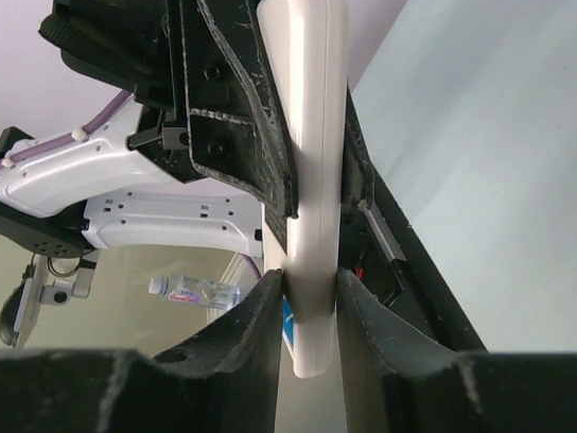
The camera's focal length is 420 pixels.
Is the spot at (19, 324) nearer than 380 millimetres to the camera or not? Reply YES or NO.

NO.

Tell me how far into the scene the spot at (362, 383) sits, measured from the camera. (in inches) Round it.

3 inches.

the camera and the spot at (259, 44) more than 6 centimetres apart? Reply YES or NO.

YES.

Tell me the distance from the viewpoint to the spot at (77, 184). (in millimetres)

366 millimetres.

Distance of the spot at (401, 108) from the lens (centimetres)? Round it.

55 centimetres.

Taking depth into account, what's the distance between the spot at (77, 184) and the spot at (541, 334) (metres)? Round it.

0.40 metres.

